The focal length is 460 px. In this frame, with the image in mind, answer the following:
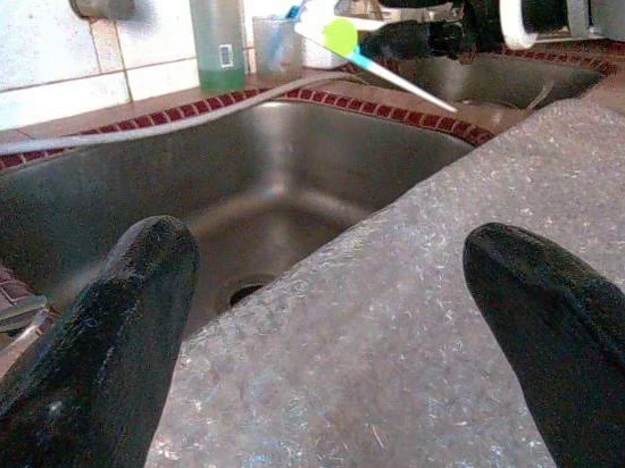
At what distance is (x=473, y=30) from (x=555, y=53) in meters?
0.621

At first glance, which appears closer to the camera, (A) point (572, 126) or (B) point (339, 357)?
(B) point (339, 357)

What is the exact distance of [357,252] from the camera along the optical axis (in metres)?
0.200

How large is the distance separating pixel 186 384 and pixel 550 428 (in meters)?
0.101

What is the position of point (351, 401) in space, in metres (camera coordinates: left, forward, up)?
(-0.012, 0.144, -0.052)

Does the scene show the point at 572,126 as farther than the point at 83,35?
No

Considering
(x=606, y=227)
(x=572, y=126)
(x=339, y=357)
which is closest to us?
(x=339, y=357)

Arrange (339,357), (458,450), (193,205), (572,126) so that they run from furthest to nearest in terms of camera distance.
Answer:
(193,205) > (572,126) > (339,357) > (458,450)

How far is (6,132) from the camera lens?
44.7 centimetres

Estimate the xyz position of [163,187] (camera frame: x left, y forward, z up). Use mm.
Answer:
(165, 511, 51)

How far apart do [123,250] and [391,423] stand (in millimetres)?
97

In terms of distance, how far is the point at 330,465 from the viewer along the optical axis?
12.8cm

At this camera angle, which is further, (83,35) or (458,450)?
(83,35)

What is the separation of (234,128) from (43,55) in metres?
0.207

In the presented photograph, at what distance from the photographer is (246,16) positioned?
0.635m

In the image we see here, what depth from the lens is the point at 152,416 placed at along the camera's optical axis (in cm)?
7.7

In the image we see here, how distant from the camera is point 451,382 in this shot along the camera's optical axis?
0.153 metres

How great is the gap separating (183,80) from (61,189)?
235 millimetres

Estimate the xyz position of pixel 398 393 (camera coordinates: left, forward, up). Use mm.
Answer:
(-28, 148, -51)

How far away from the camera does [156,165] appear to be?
494 mm

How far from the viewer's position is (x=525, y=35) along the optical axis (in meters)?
0.294

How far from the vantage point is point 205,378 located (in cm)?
14.2
